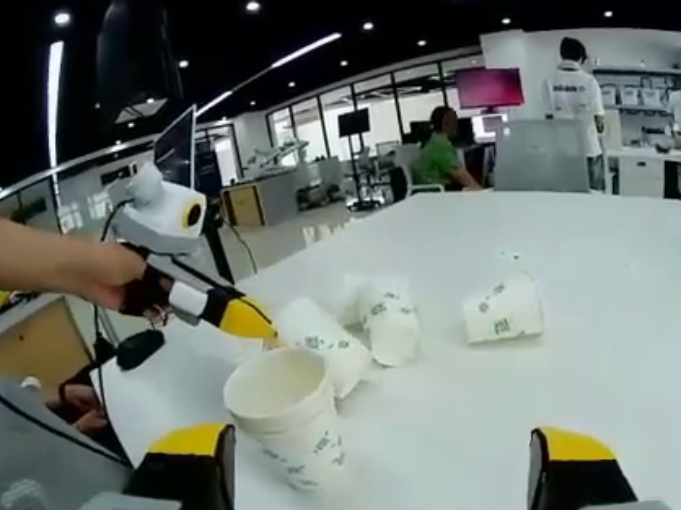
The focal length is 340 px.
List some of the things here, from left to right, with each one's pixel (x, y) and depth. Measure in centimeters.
- black computer mouse: [139, 347], 44.6 cm
- wooden cabinet: [241, 202], 492.8 cm
- white paper cup: [282, 398], 22.0 cm
- white paper cup: [302, 323], 29.4 cm
- black monitor: [357, 123], 436.6 cm
- white paper cup: [388, 312], 35.8 cm
- black monitor: [419, 131], 453.1 cm
- monitor with pink screen: [474, 87], 266.1 cm
- white paper cup: [512, 308], 33.4 cm
- gray mesh chair: [531, 153], 144.3 cm

